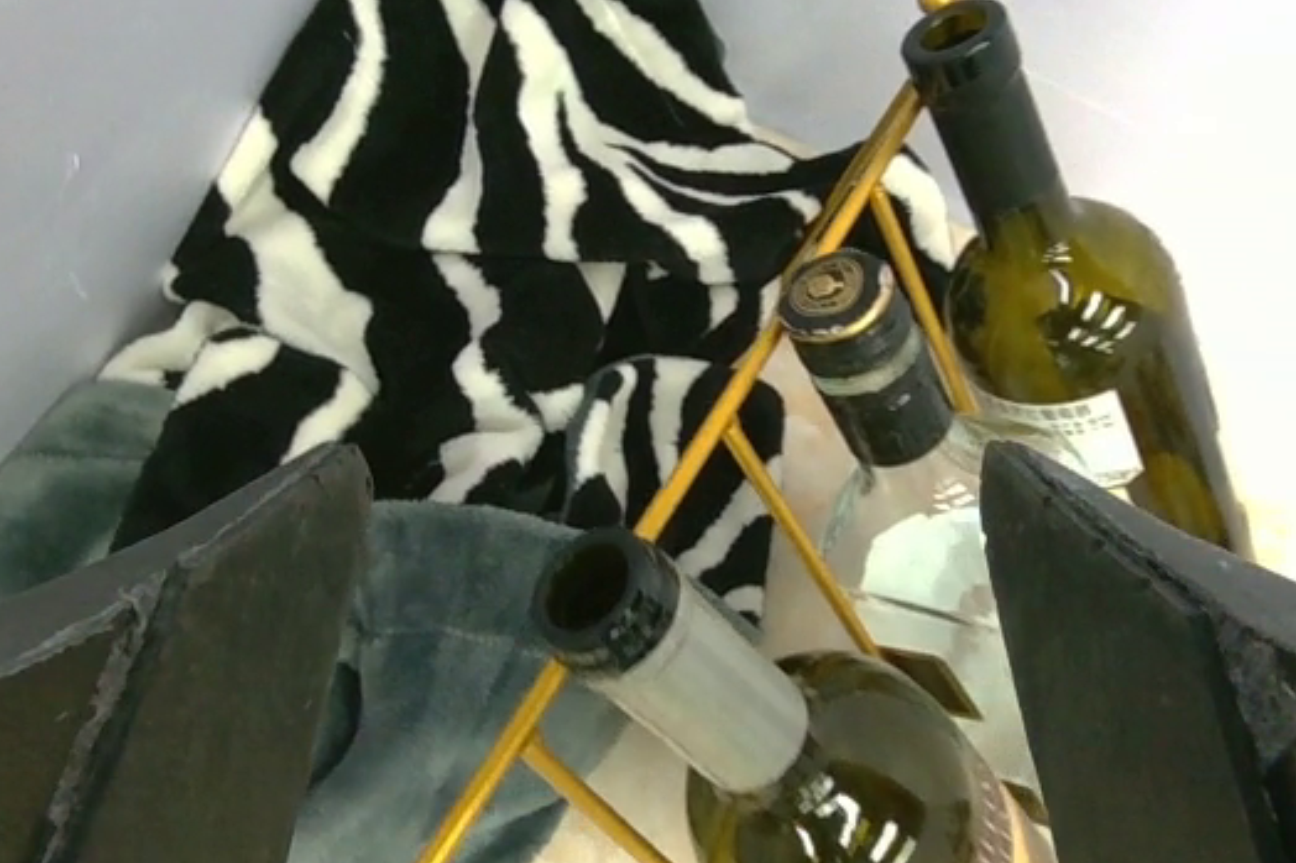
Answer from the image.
farther from camera: the wine bottle at (859, 824) or the black-and-white cloth?
=> the black-and-white cloth
In the real world, how wide is the black cap at (604, 609) (centimeters)? Round it. Spell it out.
=> three centimetres
